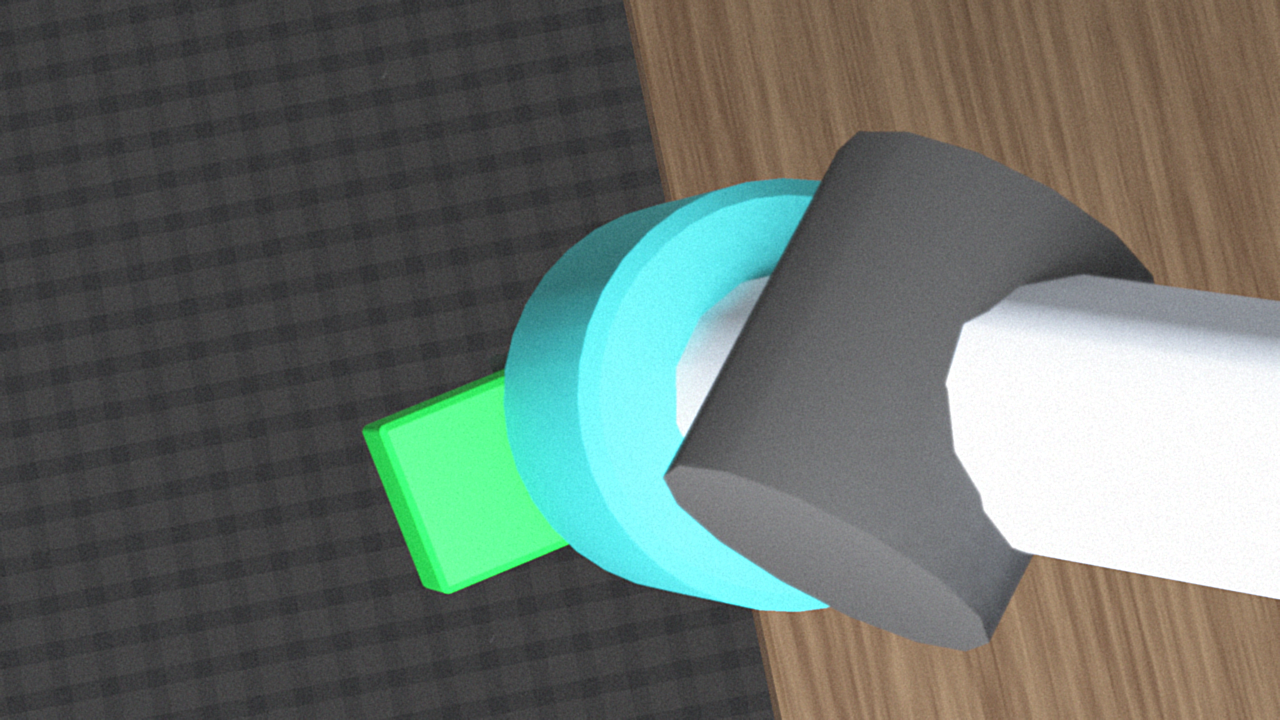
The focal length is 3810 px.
Q1. How far is pixel [321, 113] from me, looking through this camera? Tell me briefly.
A1. Roughly 1.823 m from the viewpoint.

Q2. Find the distance between pixel [321, 113] and pixel [578, 291]. Tell me briefly.
A2. That's roughly 1.186 m.

Q3. How far is pixel [73, 329] from where the picture was taken? Tell me briefly.
A3. Approximately 1.793 m.

Q4. Between pixel [726, 612] and pixel [754, 176], which is at greater depth? Tell me briefly.
A4. Pixel [726, 612] is the more distant one.

Q5. Range to pixel [980, 390]? Tell me briefly.
A5. Approximately 0.533 m.

Q6. Quick one: depth of pixel [578, 291]? Tell me briefly.
A6. 0.651 m from the camera.

